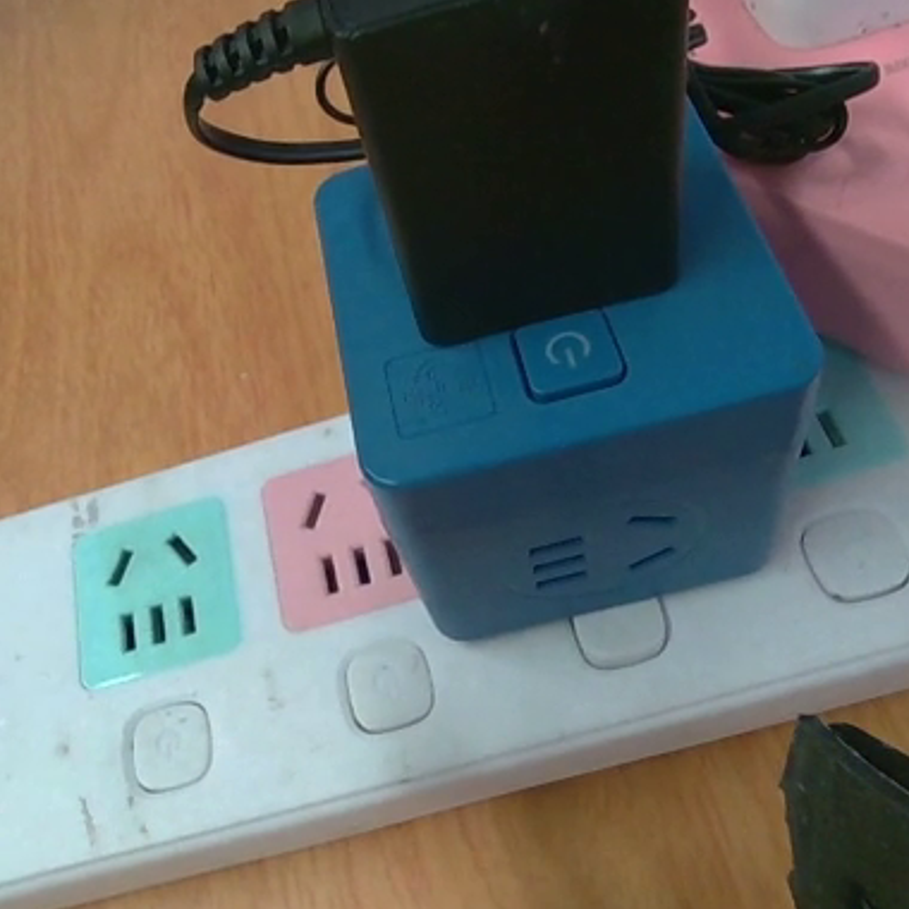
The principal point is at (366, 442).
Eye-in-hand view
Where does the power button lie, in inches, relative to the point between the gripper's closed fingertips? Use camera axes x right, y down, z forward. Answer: (1.0, -1.8, 1.0)
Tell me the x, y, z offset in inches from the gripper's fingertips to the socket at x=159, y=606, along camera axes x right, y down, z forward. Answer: (-1.6, -0.1, 3.6)
